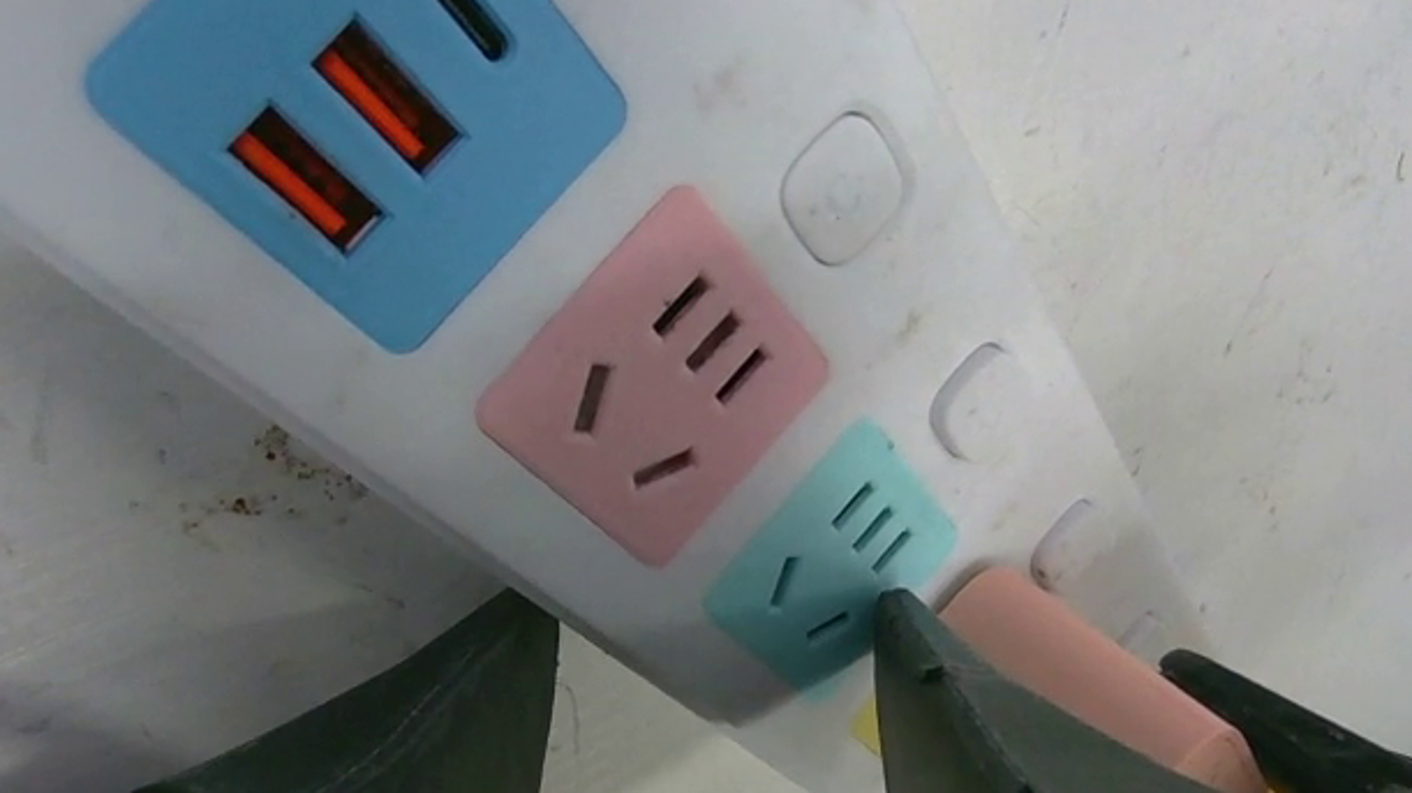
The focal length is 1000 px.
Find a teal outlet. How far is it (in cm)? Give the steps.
Location: (856, 537)
Edge pixels: (756, 655), (914, 474)
Size in pixels = √((914 − 756)² + (655 − 474)²) = 240 px
True size ≈ 3.3 cm
Depth = focal length × true size / size in pixels = 1000 × 3.3 / 240 = 13.8 cm
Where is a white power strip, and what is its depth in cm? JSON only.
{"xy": [523, 183], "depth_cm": 9.3}
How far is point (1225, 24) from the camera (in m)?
0.186
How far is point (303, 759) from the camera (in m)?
0.083
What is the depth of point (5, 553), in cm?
11.0
